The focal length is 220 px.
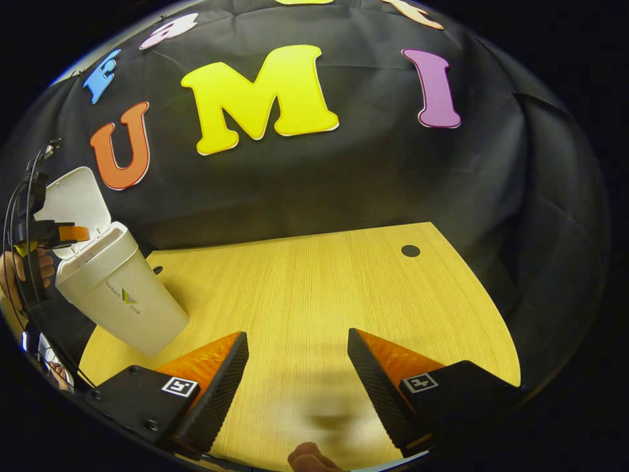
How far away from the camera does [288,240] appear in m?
0.68

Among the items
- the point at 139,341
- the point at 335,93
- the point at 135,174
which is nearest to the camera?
the point at 139,341

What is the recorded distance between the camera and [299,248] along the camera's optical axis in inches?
25.10

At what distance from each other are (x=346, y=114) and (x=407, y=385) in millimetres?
539

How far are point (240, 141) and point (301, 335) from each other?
1.722 feet

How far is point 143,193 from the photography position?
0.50 meters

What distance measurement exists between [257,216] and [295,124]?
0.32 m

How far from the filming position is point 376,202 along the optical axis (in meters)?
0.59

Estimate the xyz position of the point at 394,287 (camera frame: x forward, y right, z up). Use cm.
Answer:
(45.7, 19.0, -13.5)

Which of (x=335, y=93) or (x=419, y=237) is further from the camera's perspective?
(x=419, y=237)

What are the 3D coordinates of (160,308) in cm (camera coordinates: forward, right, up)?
(33.4, -32.6, -17.5)

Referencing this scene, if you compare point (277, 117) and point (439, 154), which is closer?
point (277, 117)

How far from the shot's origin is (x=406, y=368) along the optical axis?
84mm

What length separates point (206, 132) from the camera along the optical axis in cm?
42.4

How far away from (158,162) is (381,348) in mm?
685

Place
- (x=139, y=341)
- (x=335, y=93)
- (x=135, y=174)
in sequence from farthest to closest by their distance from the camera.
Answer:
(x=135, y=174) → (x=335, y=93) → (x=139, y=341)

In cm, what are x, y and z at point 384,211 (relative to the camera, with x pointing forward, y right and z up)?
(61.6, 21.5, 8.6)

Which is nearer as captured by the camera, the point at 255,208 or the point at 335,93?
the point at 335,93

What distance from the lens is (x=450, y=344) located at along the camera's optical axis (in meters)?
0.29

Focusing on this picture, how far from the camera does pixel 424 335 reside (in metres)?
0.33

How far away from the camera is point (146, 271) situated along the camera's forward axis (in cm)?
30.8

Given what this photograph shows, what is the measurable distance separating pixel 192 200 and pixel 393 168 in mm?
579

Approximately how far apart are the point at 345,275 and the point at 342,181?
0.28 metres
